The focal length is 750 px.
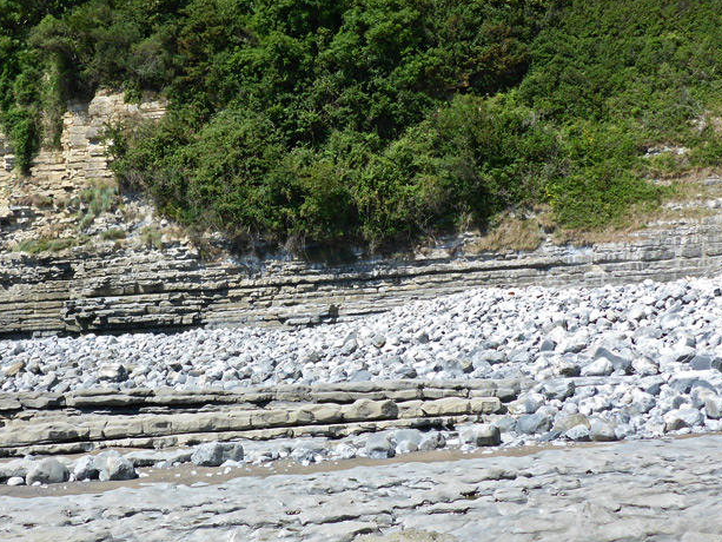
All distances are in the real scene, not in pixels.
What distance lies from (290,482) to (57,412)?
3.73 meters

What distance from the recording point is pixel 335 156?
18414mm

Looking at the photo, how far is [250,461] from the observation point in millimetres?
6466

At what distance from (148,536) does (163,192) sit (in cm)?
1616

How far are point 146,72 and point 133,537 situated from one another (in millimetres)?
18464

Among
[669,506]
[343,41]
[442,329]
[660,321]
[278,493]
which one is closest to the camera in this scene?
[669,506]

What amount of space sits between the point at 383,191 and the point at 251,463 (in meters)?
11.8

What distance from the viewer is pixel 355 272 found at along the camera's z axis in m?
17.6

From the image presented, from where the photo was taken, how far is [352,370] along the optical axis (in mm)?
9514

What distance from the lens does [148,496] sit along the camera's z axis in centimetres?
499

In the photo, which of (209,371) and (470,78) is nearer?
(209,371)

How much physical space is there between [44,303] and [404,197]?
9861 millimetres

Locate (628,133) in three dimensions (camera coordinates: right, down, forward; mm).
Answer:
(5972, -3106, 17433)

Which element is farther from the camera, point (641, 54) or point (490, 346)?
point (641, 54)

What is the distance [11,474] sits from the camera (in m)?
6.10

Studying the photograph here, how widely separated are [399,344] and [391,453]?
4.78m

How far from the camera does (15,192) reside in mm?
21144

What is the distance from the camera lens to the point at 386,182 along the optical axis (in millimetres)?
17602

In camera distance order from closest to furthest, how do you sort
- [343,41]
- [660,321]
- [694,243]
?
1. [660,321]
2. [694,243]
3. [343,41]

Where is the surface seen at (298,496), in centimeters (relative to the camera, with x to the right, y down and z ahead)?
(-40, 141, 475)

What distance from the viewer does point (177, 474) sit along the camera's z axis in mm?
6191

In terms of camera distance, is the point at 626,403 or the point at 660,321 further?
the point at 660,321

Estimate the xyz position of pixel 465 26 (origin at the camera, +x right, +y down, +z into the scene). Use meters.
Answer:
(2.65, -6.26, 19.37)
